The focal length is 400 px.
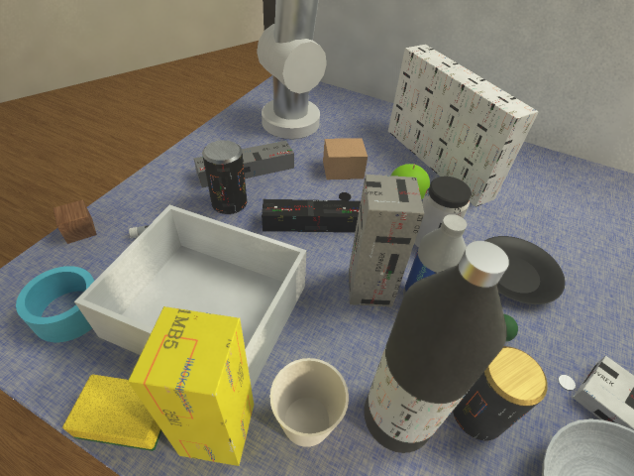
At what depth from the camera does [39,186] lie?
76.95 inches

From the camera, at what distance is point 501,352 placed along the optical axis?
442 mm

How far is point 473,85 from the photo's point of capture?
0.720 m

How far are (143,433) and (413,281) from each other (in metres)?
0.397

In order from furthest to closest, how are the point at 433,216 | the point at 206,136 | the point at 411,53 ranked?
1. the point at 206,136
2. the point at 411,53
3. the point at 433,216

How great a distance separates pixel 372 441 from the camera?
1.596ft

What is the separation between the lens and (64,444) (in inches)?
46.90

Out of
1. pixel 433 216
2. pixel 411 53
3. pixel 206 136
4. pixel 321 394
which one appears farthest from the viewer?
pixel 206 136

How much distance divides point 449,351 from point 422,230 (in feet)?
1.272

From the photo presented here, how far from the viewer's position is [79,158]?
2.124 metres

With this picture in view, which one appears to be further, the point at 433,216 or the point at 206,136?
the point at 206,136

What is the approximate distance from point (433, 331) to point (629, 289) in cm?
56.3

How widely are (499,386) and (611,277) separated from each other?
1.395 feet

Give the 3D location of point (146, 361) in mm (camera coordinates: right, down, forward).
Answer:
(-139, 100, 326)

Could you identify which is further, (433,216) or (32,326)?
(433,216)

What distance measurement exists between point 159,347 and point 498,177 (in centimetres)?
66.6

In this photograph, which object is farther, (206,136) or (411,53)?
(206,136)

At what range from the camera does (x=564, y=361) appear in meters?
0.573

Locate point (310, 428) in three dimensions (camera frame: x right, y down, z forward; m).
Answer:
(-0.008, 0.233, 0.489)

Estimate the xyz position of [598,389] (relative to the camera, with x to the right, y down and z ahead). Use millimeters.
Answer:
(365, 196, 519)

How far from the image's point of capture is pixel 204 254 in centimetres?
66.9

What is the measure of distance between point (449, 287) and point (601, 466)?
37.6 cm

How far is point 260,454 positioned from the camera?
0.470 m
